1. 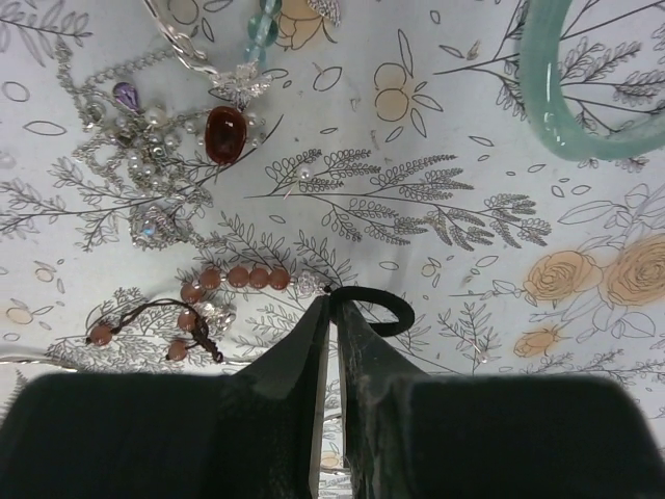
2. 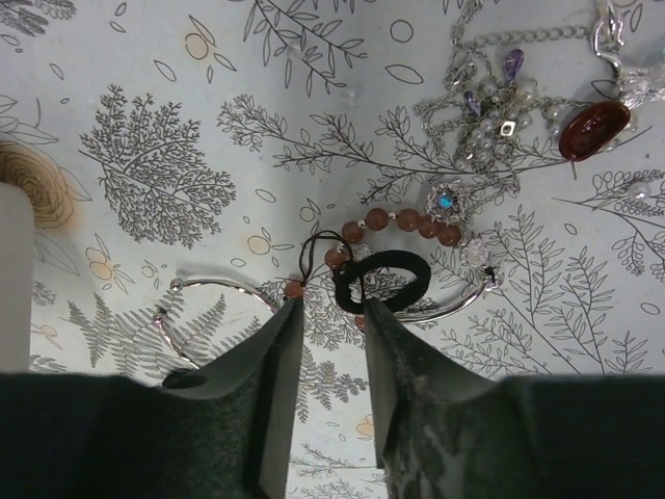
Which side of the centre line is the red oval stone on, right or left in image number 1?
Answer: left
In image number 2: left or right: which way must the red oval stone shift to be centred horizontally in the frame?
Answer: left
